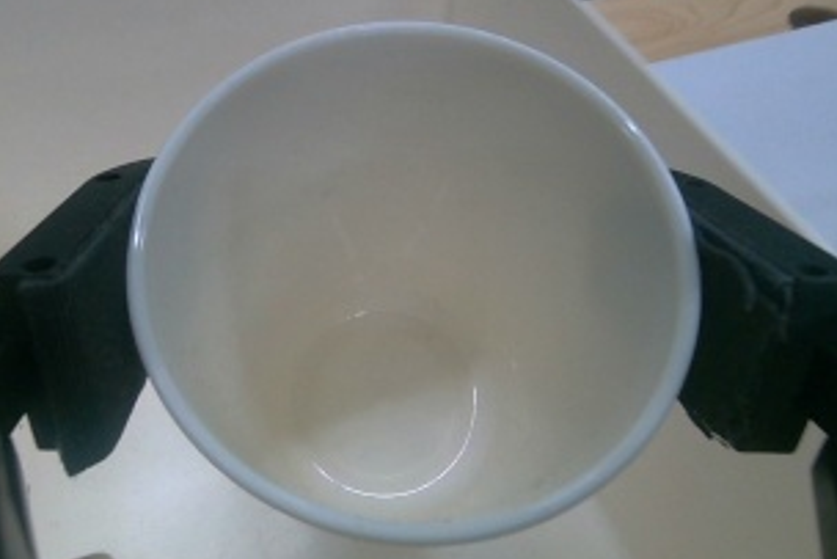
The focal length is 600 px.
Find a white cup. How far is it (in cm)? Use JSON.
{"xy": [414, 298], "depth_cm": 15.3}
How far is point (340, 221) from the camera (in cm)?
13.1
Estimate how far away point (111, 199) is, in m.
0.090
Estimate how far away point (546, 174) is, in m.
0.106
